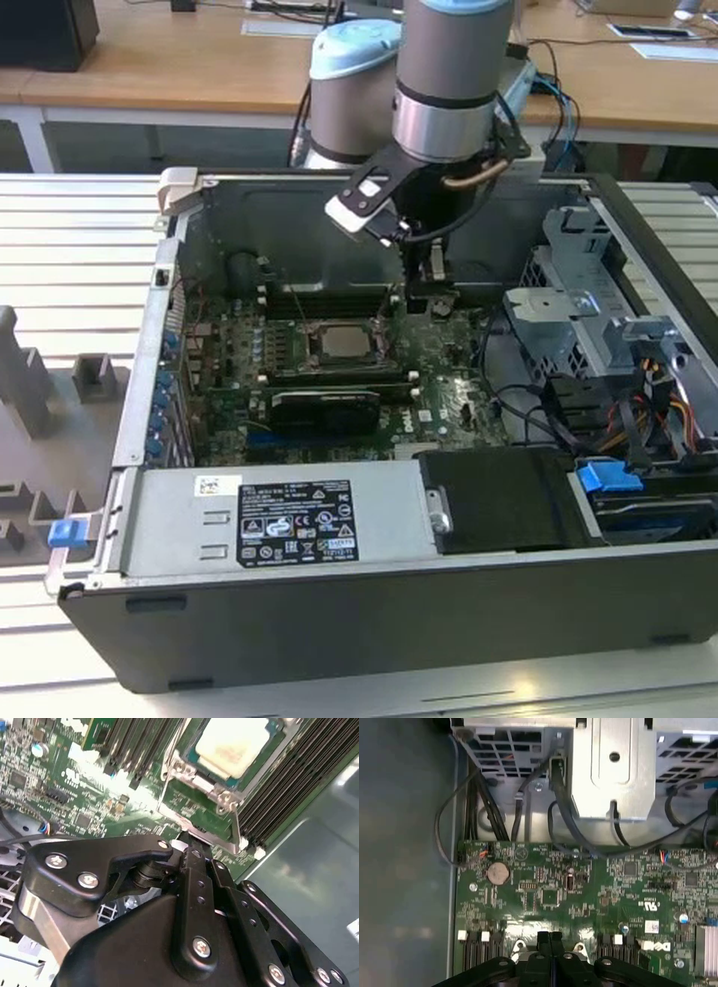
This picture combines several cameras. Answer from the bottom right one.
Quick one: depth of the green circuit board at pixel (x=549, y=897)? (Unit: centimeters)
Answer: ~20.8 centimeters
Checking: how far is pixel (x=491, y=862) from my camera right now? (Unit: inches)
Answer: ~8.2 inches
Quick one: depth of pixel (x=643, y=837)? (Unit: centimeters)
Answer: ~22.0 centimeters
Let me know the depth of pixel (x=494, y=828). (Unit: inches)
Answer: ~8.6 inches
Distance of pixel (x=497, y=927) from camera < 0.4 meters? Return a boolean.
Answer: True
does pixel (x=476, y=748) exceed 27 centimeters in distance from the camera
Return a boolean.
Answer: False
